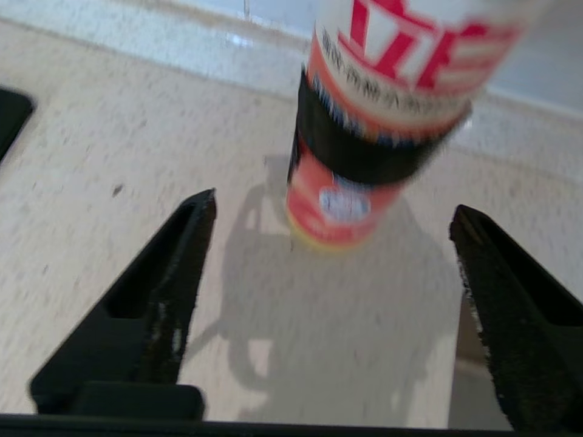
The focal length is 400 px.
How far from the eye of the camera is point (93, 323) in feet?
0.24

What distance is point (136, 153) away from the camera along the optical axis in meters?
0.24

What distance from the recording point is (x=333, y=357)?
20.7 cm

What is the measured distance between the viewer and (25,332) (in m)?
0.19

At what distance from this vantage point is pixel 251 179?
9.59 inches

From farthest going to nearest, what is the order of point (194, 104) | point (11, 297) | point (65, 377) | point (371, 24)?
1. point (194, 104)
2. point (11, 297)
3. point (371, 24)
4. point (65, 377)

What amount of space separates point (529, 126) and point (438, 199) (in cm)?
8.1

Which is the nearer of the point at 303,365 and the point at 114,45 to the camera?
the point at 303,365

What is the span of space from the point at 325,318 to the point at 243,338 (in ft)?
0.15

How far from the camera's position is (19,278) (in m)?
0.20

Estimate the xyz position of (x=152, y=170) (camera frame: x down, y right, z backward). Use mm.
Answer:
(-29, -83, -237)

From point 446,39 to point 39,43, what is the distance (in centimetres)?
27.6

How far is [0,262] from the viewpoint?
0.20 metres

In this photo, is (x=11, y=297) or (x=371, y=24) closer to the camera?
(x=371, y=24)

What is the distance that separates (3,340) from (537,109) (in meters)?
0.33

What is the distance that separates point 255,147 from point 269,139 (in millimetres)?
11

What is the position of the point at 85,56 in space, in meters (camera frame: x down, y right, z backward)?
(-0.109, -0.137, -0.266)

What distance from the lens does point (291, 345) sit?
0.21 metres

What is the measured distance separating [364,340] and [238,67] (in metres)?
0.19

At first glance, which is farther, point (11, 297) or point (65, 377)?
point (11, 297)

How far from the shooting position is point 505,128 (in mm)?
266

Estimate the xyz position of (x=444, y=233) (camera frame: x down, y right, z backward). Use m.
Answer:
(0.010, 0.095, -0.245)

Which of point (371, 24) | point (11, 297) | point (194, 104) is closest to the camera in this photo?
point (371, 24)
